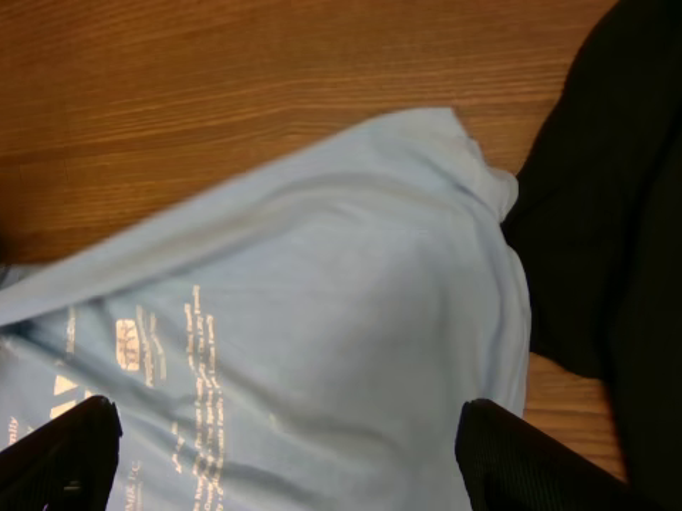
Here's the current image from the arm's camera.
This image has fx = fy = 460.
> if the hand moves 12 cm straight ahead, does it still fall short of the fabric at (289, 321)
Yes.
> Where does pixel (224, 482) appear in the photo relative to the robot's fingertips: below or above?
Below.
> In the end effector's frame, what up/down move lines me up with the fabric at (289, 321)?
11.6 cm down.
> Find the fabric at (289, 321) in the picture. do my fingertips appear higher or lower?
Lower.
